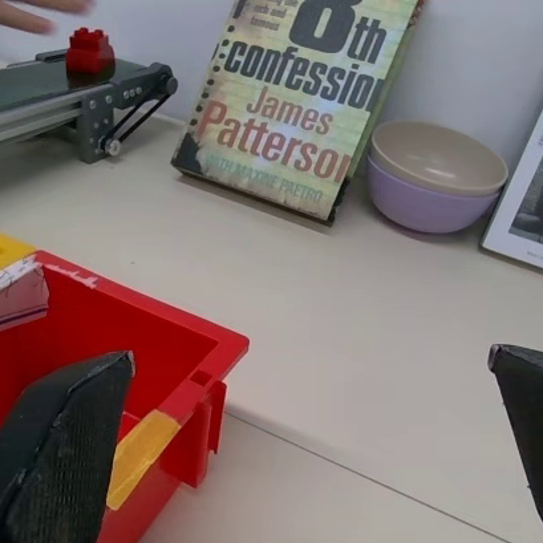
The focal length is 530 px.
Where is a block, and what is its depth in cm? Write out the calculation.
Location: (88, 49)
Endpoints: (89, 74), (91, 31)
Size in the image = sqrt((91 - 89)^2 + (74 - 31)^2) = 43 px
Actual size ≈ 4.4 cm
Distance from the camera = focal length * actual size / size in the image = 530 * 4.4 / 43 = 54.2 cm
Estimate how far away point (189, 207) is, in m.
0.497
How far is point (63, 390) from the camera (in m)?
0.076
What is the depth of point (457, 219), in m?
0.511
